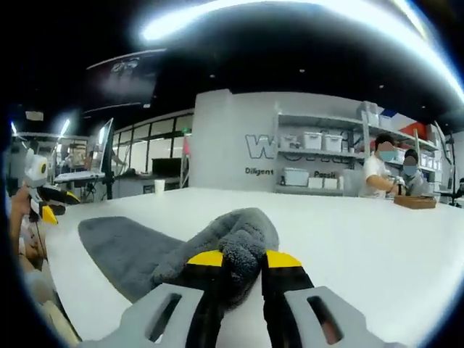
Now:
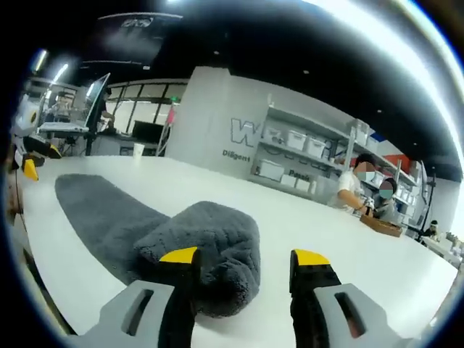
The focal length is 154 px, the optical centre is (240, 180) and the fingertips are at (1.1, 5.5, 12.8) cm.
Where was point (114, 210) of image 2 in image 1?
[139, 246]
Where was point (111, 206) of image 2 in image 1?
[135, 242]
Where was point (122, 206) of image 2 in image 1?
[147, 241]
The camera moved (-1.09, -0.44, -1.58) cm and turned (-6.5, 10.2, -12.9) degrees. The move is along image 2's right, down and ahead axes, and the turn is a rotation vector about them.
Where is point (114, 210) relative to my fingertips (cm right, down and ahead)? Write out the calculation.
Same point in image 1: (139, 246)
Lens distortion: too large to triangulate
Depth by eye ≈ 20.3 cm
Right of the camera ≈ -22.4 cm
Down from the camera ≈ 5.3 cm
From the fingertips = (right, down, depth) − fingertips = (-22.4, 5.3, 20.3) − (1.1, 5.5, 12.8) = (-23.5, -0.2, 7.5) cm
Would closing now pinch that exact spot? no
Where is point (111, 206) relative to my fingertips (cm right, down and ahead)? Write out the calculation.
Same point in image 1: (135, 242)
Lens distortion: too large to triangulate
Depth by eye ≈ 20.9 cm
Right of the camera ≈ -24.1 cm
Down from the camera ≈ 4.7 cm
From the fingertips = (right, down, depth) − fingertips = (-24.1, 4.7, 20.9) − (1.1, 5.5, 12.8) = (-25.2, -0.8, 8.1) cm
Would closing now pinch that exact spot? no
